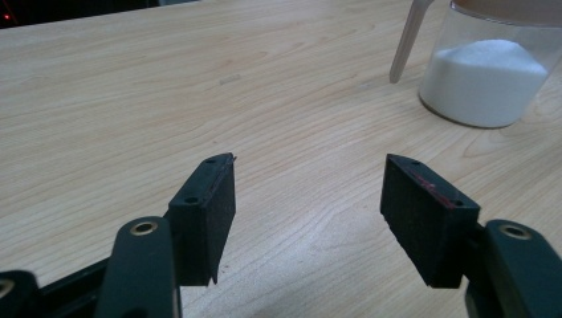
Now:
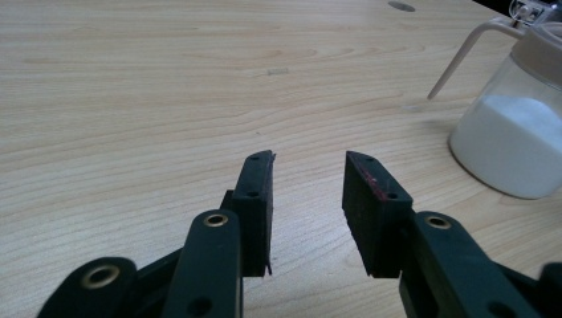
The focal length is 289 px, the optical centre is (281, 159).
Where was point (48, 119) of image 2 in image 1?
[1, 174]
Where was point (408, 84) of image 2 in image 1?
[361, 63]
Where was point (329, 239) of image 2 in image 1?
[295, 228]
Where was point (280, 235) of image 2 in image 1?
[245, 235]
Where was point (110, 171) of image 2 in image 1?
[69, 210]
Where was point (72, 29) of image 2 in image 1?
[20, 83]
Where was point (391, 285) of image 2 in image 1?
[362, 260]
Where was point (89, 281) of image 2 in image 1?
on the gripper
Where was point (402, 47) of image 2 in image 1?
[352, 30]
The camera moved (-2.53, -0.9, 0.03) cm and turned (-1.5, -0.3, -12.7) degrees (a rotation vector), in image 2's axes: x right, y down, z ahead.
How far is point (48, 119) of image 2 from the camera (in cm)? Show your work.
Same point in image 1: (1, 174)
Lens distortion: small
With the camera's turn undone = (1, 174) rotated by (1.5, 0.3, 12.7) degrees = (8, 105)
Disparity in x = 8 - 48 = -40 px
Pixels from centre = 8 - 281 = -273 px
Depth = (focal length * move right - pixels from centre * move ahead) / disparity = (289 * (-2.53) - (-273) * 0.03) / (-40) = (-731.17 - (-8.19)) / (-40) = -722.98 / (-40) = 18.1 cm
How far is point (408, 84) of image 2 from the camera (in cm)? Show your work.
Same point in image 1: (361, 63)
Lens distortion: small
With the camera's turn undone = (361, 63) rotated by (1.5, 0.3, 12.7) degrees = (383, 75)
Disparity in x = 383 - 408 = -25 px
Pixels from centre = 383 - 281 = 102 px
Depth = (focal length * move right - pixels from centre * move ahead) / disparity = (289 * (-2.53) - 102 * 0.03) / (-25) = (-731.17 - 3.06) / (-25) = -734.23 / (-25) = 29.4 cm
